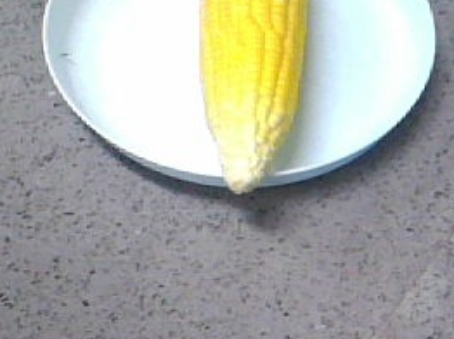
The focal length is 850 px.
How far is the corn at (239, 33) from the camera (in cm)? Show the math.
Actual span ≈ 4.4 cm
Opposite edges: (202, 32), (304, 36)
Span in the image = √((304 - 202)² + (36 - 32)²) = 102 px
Depth = focal length × actual span / span in the image = 850 × 4.4 / 102 = 36.7 cm
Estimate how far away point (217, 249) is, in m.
0.361
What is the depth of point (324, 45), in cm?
42.1
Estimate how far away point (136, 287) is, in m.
0.348
